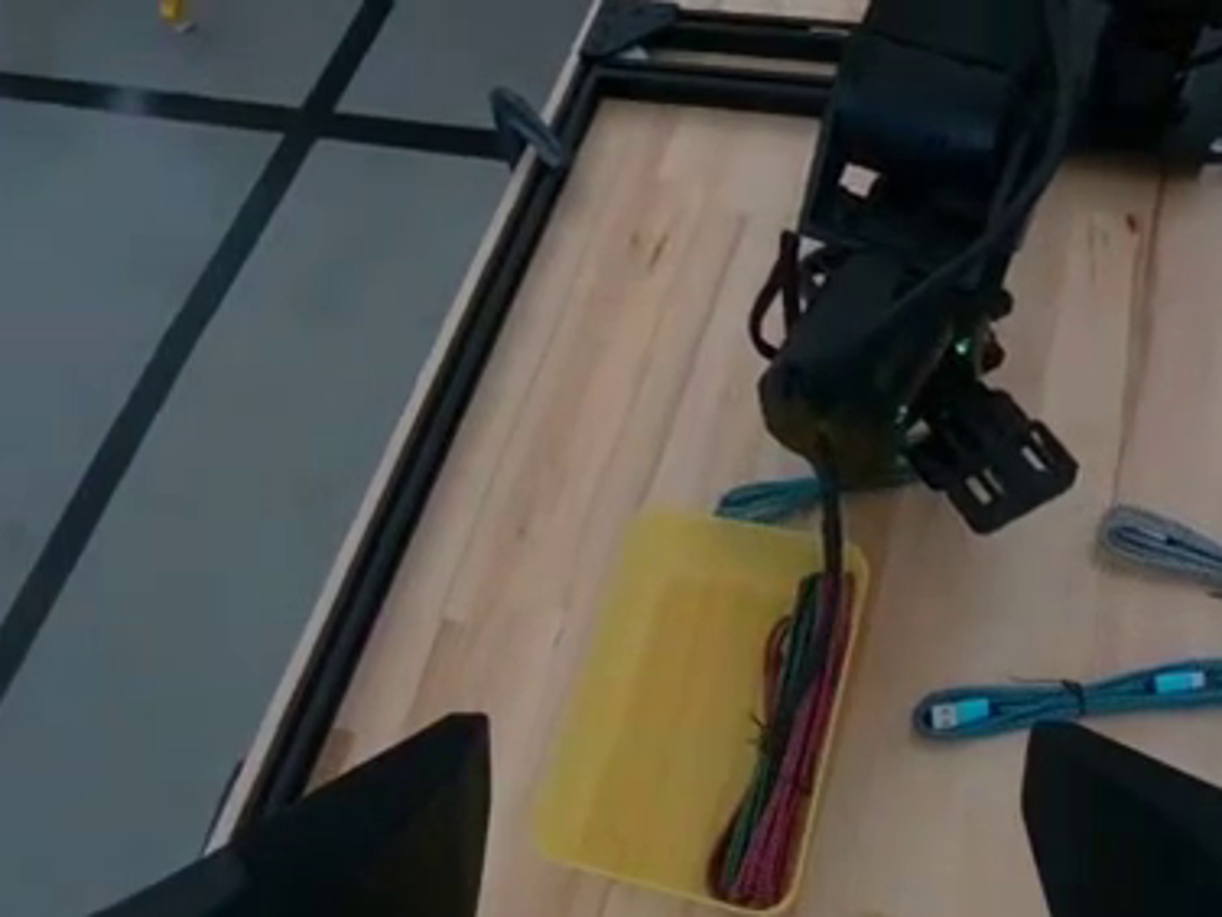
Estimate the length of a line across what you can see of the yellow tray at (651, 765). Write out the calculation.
Physical size ≈ 20.8 cm
Edges: (655, 890), (752, 526)
Size in the image = √((752 - 655)² + (890 - 526)²) = 377 px
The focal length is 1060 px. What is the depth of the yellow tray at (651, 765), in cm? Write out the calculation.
Distance from the camera = focal length · physical size / size in the image = 1060 · 20.8 / 377 = 58.5 cm
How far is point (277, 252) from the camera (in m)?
1.97
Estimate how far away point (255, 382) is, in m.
1.84
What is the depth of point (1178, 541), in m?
0.56
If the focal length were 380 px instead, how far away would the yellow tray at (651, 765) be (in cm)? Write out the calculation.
Distance from the camera = focal length · physical size / size in the image = 380 · 20.8 / 377 = 21.0 cm
